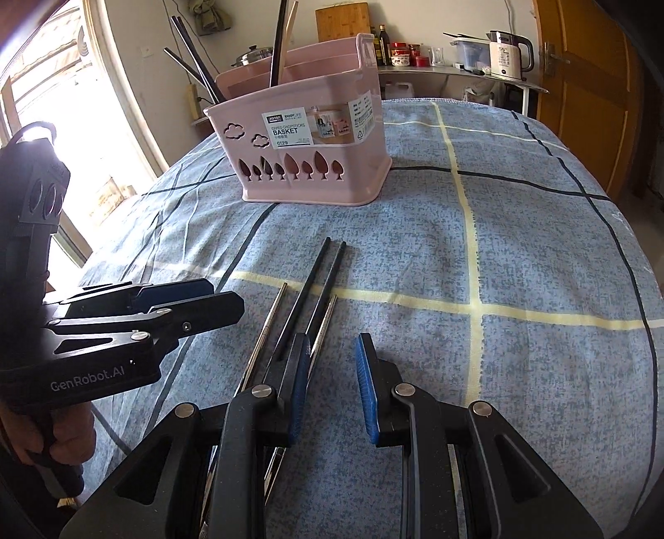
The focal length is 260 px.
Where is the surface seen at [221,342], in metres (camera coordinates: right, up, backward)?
(-0.068, -0.040, -0.146)

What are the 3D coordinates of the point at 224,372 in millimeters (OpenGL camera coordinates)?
(-62, -55, -133)

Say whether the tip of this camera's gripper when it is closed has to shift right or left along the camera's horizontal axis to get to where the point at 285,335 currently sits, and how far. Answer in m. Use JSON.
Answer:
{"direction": "left", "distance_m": 0.026}

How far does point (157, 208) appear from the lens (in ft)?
1.020

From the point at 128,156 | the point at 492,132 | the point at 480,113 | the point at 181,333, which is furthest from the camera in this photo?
the point at 128,156

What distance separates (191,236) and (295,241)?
0.395 ft

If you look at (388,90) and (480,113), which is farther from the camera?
(388,90)

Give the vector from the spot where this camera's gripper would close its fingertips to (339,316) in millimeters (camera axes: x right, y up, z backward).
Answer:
(4, 15, -13)

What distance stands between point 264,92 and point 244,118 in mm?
36

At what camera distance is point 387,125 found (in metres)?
0.321

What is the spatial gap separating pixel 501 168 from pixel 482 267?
153mm

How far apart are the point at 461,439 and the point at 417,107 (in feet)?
1.577

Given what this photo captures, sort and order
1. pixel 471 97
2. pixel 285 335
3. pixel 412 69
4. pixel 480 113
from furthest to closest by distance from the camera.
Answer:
pixel 471 97
pixel 412 69
pixel 480 113
pixel 285 335

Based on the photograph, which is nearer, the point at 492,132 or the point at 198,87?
the point at 492,132

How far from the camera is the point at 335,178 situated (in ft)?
0.650

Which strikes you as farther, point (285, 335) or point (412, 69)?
point (412, 69)

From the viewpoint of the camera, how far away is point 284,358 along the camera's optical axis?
5.21 inches

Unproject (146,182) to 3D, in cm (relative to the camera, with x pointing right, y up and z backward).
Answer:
(-111.4, 58.2, -117.3)

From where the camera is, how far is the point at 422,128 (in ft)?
0.971

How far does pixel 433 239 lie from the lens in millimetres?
161

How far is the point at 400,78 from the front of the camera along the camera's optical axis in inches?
41.73

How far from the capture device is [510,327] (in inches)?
4.37

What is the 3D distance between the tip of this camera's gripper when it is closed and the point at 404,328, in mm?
39

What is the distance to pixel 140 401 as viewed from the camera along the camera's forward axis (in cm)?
12.6

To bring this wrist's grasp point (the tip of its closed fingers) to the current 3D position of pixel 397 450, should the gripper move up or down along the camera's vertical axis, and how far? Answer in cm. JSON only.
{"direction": "down", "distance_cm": 3.9}

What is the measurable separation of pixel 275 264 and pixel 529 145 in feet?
1.210

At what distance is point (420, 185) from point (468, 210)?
0.052 meters
